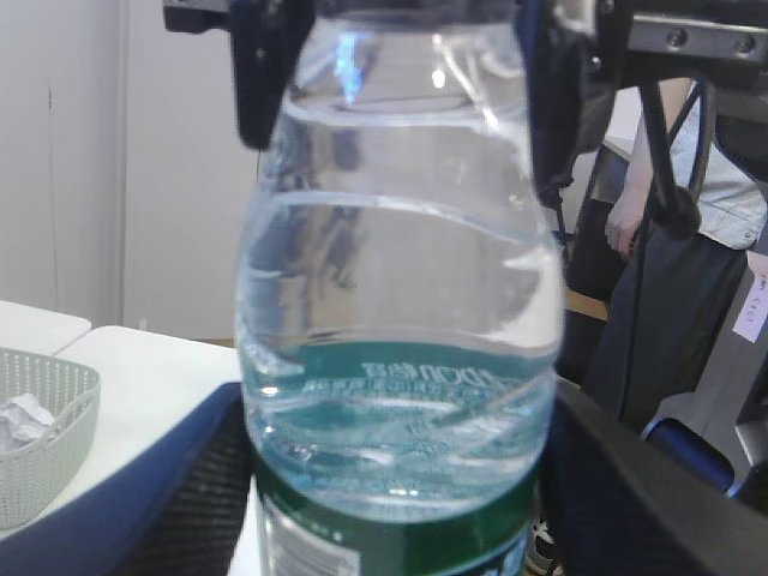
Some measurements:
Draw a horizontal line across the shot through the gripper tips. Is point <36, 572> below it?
yes
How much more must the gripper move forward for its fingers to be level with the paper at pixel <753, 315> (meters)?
0.280
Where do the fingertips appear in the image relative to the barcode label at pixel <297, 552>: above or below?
above
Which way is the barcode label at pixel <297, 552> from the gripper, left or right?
left
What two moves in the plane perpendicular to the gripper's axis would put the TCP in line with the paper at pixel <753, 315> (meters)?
0.255 right, 0.108 down
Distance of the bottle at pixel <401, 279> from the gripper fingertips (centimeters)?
4.3
